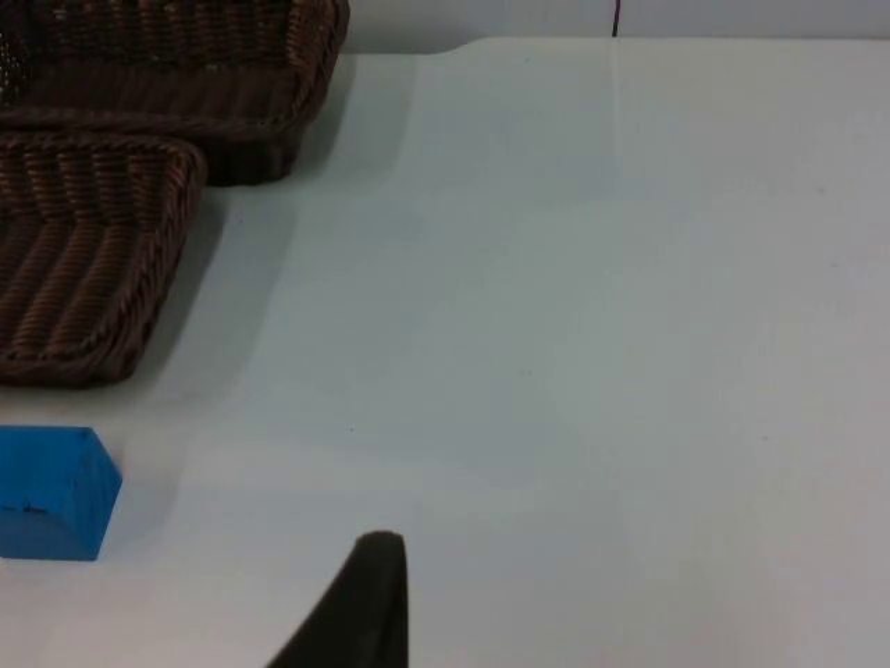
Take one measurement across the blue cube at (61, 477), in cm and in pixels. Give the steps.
Actual size ≈ 6.6 cm
Opposite edges: (61, 427), (61, 560)
Apparent size = 560 − 427 = 133 px
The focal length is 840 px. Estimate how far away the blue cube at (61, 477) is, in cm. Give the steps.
Distance from the camera = focal length × actual size / apparent size = 840 × 6.6 / 133 = 41.7 cm
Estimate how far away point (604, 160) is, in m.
0.622
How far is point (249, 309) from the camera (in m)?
0.539
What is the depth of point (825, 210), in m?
0.577
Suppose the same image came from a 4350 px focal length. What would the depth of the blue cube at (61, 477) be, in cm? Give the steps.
Distance from the camera = focal length × actual size / apparent size = 4350 × 6.6 / 133 = 215.9 cm
